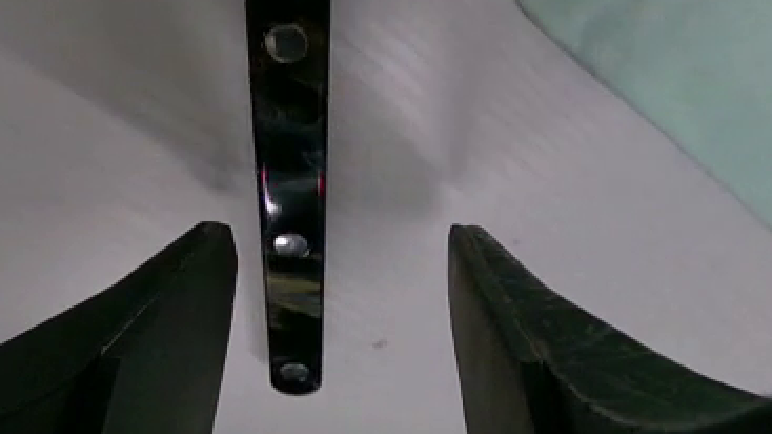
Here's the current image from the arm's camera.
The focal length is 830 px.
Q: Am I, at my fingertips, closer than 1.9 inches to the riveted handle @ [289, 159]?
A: yes
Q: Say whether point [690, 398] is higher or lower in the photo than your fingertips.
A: lower
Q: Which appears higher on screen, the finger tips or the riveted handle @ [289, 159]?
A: the riveted handle @ [289, 159]
